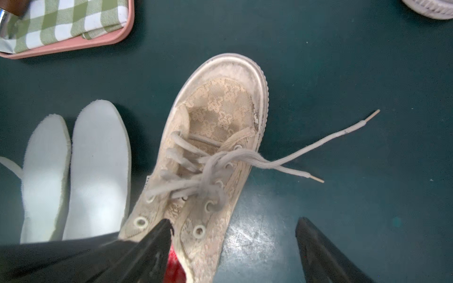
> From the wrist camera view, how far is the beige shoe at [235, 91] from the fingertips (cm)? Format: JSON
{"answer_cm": 11.5}
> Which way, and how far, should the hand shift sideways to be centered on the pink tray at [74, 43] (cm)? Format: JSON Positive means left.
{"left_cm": 21.2}
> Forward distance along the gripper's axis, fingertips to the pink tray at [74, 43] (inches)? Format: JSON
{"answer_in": 7.2}
